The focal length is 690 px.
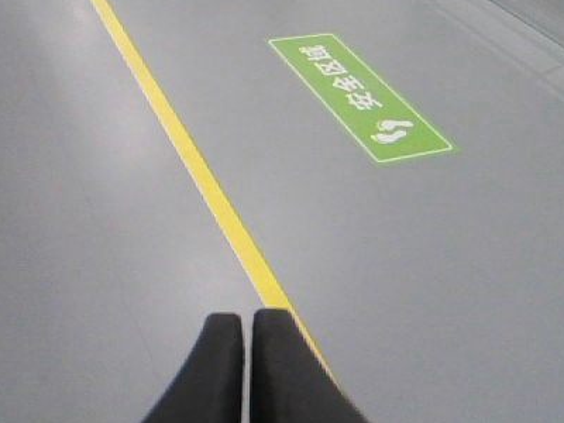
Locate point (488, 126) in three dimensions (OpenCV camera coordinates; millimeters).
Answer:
(622, -259, 2133)

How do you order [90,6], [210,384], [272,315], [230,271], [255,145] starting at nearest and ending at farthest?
[210,384], [272,315], [230,271], [255,145], [90,6]

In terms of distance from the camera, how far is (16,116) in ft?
6.082

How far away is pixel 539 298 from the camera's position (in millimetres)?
1571

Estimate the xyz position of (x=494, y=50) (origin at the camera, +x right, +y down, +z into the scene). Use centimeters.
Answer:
(77.2, -59.1, 256.9)

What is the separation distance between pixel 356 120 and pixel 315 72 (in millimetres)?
291

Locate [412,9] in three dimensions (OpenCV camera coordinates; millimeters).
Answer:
(515, -802, 2760)

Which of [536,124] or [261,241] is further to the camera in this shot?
[536,124]

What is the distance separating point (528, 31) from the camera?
273.0 centimetres

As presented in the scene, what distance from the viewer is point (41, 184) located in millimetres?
1648

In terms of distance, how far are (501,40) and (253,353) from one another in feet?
8.993

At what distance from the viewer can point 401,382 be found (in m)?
1.338

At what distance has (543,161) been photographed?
6.601 ft

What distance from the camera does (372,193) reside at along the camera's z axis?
178.8 centimetres

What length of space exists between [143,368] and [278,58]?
131.7 centimetres

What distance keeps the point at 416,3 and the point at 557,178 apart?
1.161 meters

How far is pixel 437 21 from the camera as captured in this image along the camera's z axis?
8.867 feet

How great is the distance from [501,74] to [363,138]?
728mm

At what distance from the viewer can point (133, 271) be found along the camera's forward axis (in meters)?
1.466

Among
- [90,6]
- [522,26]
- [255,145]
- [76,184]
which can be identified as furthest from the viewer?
[522,26]

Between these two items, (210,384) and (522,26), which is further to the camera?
(522,26)

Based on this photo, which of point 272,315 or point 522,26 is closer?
point 272,315

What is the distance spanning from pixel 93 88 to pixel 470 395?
132.8 centimetres
